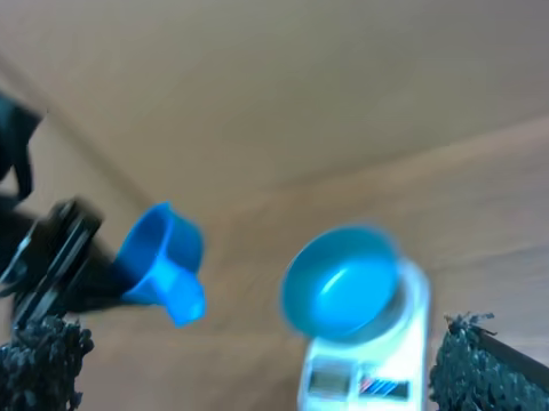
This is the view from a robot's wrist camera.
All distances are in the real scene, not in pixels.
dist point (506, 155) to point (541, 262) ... 203 mm
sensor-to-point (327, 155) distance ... 792 mm
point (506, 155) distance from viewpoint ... 585 mm
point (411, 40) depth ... 574 mm
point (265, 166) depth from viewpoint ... 865 mm
